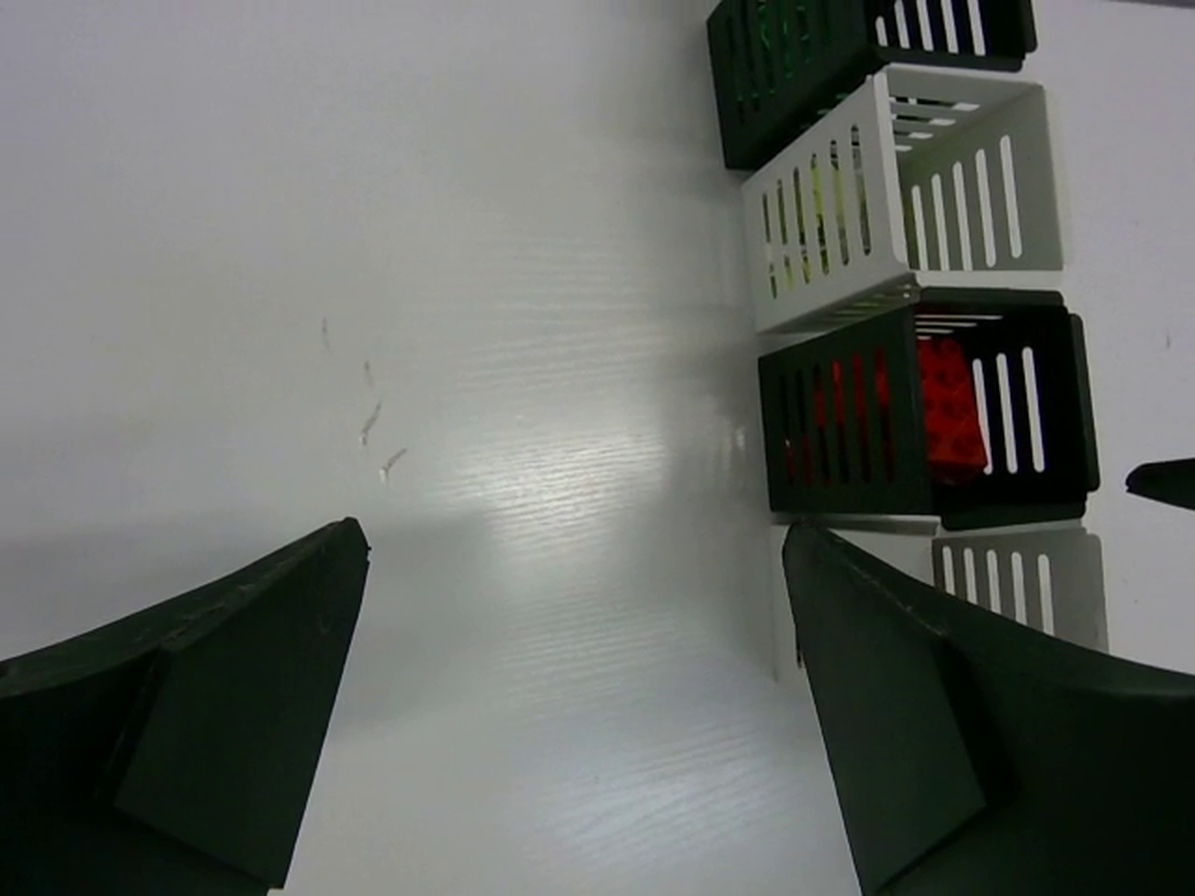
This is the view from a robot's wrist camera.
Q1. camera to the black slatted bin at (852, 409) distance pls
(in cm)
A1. ~28 centimetres

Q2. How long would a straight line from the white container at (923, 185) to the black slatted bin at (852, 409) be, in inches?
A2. ~5 inches

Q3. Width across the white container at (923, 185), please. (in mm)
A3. ~79 millimetres

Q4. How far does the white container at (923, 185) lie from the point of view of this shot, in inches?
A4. ~13 inches

